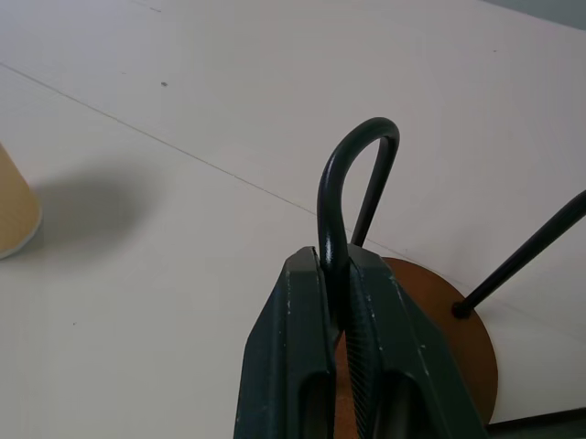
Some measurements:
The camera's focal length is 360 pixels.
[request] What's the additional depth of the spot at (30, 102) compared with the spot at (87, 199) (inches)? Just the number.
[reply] 2.0
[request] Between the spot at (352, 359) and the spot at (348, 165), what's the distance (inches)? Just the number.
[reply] 1.8
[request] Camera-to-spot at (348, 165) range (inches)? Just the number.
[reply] 3.5
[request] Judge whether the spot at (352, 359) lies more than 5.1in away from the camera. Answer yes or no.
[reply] No
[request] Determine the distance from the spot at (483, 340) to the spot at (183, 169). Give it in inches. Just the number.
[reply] 8.8
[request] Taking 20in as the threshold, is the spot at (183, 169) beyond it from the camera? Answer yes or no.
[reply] No
